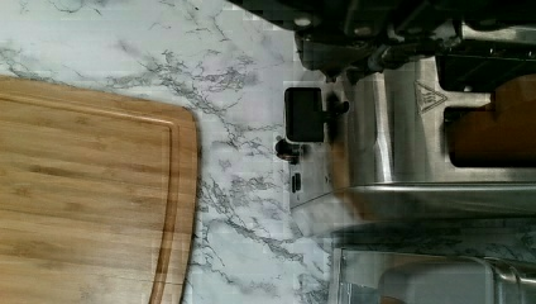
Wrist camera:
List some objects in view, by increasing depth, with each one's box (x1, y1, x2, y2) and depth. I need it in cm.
1. silver toaster: [287, 58, 536, 236]; 24.1 cm
2. clear plastic container: [329, 250, 536, 304]; 31.2 cm
3. wooden cutting board: [0, 76, 197, 304]; 36.2 cm

